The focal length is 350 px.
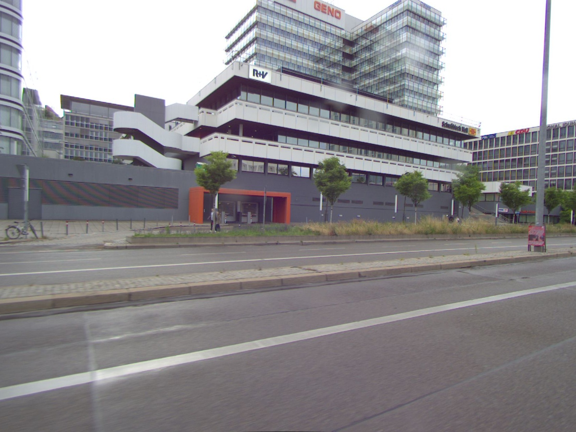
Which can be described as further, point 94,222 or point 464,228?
point 464,228

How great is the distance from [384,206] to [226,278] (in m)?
52.8

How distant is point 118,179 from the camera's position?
3616cm

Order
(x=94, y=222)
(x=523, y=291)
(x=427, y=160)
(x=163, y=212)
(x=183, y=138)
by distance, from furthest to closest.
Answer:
(x=427, y=160) → (x=183, y=138) → (x=163, y=212) → (x=94, y=222) → (x=523, y=291)

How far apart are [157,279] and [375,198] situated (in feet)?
170

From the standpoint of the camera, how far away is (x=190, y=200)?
38381mm

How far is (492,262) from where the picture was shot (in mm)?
12784

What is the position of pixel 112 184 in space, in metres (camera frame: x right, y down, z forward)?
(-17.76, -3.07, 35.94)

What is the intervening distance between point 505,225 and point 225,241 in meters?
32.0

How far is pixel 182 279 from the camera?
7252 millimetres

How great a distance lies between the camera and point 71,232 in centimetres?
2220

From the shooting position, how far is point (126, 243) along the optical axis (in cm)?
1677

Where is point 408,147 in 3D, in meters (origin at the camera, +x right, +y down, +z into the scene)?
(19.05, -10.39, 56.31)

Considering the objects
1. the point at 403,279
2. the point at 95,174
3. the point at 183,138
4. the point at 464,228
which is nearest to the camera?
the point at 403,279

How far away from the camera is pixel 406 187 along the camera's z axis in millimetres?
33747

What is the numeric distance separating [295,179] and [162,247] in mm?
32009

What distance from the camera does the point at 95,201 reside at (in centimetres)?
3514

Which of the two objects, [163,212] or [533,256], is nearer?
[533,256]

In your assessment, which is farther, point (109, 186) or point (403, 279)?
point (109, 186)

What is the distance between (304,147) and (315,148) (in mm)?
1824

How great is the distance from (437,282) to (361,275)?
183cm

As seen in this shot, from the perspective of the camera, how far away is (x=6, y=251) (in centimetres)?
1402

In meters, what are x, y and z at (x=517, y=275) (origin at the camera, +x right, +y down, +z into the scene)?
(6.21, 1.55, 9.59)
